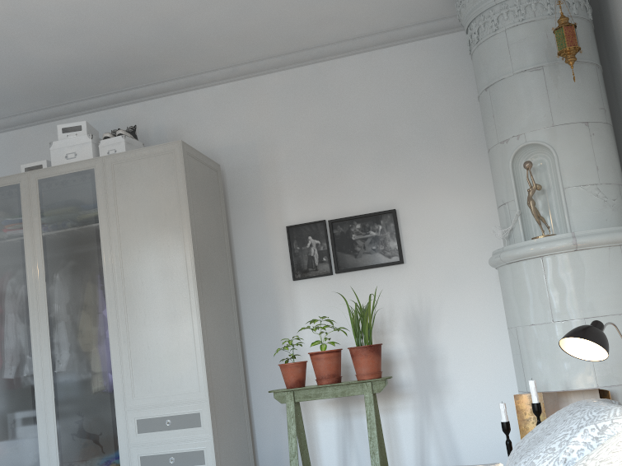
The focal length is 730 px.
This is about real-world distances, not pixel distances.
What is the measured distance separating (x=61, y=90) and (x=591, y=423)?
4.06m

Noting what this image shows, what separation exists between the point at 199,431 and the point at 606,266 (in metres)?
2.14

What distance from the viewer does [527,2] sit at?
12.0 feet

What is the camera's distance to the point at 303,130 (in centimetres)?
461

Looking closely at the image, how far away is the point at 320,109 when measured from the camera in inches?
181

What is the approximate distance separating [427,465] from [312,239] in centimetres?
148

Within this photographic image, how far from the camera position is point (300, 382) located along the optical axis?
3.90 meters

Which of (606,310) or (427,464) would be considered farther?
(427,464)

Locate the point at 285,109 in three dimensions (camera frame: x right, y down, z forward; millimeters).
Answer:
(-163, -788, 4658)

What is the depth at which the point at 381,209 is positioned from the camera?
14.5 ft

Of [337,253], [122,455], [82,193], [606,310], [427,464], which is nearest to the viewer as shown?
[606,310]

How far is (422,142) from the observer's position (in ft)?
14.5

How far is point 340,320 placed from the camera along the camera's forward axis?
173 inches

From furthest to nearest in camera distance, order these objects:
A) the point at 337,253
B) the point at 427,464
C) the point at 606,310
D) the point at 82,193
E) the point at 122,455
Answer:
1. the point at 82,193
2. the point at 337,253
3. the point at 427,464
4. the point at 122,455
5. the point at 606,310

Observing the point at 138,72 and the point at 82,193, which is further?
the point at 82,193

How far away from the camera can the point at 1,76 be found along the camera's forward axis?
14.4 feet

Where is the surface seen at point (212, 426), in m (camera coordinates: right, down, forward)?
(-0.51, 1.00, 3.74)

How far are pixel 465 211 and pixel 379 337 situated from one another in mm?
900

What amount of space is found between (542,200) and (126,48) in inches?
97.3

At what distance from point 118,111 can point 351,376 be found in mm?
2355

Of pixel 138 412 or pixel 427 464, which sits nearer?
pixel 138 412

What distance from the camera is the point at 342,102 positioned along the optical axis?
458 centimetres

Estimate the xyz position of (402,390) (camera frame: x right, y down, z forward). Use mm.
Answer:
(533, 921, 4260)
